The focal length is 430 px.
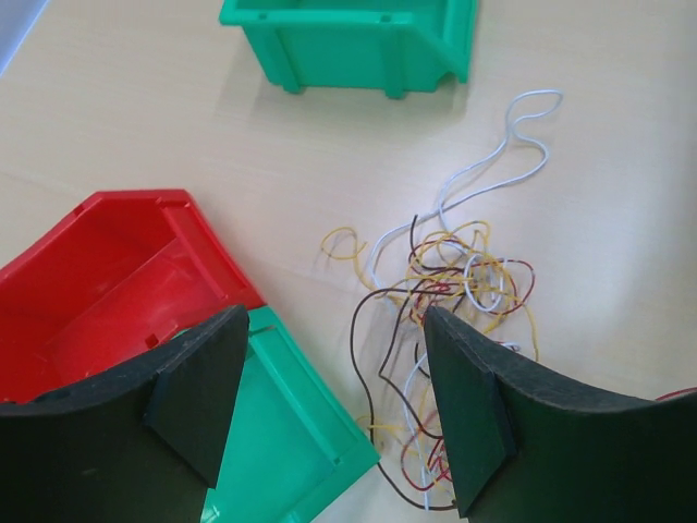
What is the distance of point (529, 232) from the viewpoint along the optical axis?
0.298 meters

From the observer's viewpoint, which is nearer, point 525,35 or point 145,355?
point 145,355

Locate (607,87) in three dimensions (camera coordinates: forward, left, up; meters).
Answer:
(0.319, -0.194, 0.136)

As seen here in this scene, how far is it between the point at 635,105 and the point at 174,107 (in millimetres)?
383

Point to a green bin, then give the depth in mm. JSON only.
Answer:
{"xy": [282, 436], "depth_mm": 287}

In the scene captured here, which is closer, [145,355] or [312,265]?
[145,355]

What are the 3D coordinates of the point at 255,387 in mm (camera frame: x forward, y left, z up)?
(300, 68, -84)

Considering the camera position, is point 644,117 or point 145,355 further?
point 644,117

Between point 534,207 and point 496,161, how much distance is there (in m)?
0.045

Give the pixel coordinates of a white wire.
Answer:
(504, 143)

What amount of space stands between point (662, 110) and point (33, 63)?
1.923 feet

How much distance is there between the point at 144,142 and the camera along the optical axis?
38.6 centimetres

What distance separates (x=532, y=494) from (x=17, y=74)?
585 mm

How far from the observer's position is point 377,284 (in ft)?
1.008

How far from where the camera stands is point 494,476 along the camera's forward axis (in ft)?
0.258

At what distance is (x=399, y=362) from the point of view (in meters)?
0.289

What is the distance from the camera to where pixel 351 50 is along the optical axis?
1.024ft

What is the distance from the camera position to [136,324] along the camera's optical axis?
1.085 feet

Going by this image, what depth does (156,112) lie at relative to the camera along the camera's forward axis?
394mm
